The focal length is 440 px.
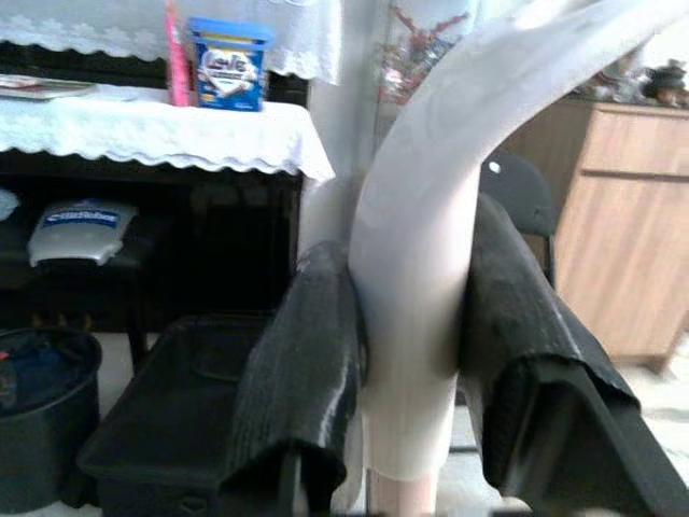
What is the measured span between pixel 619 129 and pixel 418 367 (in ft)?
4.054

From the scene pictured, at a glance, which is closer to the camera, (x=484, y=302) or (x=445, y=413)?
(x=484, y=302)

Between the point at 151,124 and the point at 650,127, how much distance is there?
1.161 m

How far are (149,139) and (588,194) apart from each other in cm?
105.5

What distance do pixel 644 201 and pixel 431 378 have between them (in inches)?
52.96

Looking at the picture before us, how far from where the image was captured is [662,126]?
1088 mm

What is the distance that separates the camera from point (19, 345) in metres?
0.865

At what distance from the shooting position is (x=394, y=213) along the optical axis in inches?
2.60

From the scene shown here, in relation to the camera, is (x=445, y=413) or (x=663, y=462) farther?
(x=445, y=413)

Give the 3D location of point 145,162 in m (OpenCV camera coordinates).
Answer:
(-0.395, -0.169, 0.856)

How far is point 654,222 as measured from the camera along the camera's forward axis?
1194 mm

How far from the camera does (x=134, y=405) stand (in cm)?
82.0

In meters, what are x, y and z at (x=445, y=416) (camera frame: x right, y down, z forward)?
(0.020, 0.035, 0.089)

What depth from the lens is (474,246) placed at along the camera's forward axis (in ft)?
0.247

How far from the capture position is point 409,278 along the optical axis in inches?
2.68

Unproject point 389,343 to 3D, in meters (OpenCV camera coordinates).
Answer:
(0.007, 0.016, 0.075)

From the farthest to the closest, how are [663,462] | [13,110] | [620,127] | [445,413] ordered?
[620,127] > [13,110] > [445,413] > [663,462]

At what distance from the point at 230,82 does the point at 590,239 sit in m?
1.001

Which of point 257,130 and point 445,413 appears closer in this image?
point 445,413

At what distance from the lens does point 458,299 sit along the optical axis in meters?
0.072

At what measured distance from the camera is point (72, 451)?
0.846m

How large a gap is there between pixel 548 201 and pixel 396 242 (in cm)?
97.3

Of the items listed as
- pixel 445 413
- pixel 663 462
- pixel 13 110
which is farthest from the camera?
pixel 13 110
